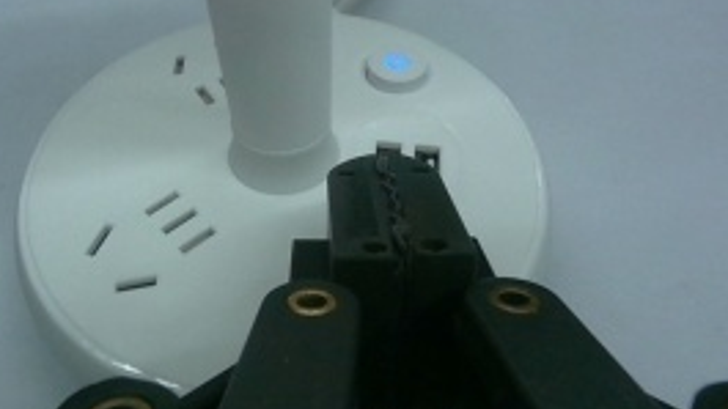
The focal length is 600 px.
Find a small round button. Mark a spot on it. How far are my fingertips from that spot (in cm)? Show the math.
Where the fingertips would meet: pixel (372, 226), depth ≈ 11.4 cm
Small round button: pixel (396, 67), depth ≈ 15.0 cm
Ahead = object depth - fingertip depth = 15.0 - 11.4 = 3.6 cm
Right of the fingertips ≈ 0.9 cm
Down from the fingertips ≈ -3.8 cm
Distance = √(ahead² + right² + down²) = √(3.6² + 0.9² + (-3.8)²) = 5.3 cm
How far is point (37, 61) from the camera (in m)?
0.21
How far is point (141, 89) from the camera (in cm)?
15.1
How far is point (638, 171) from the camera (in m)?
0.17
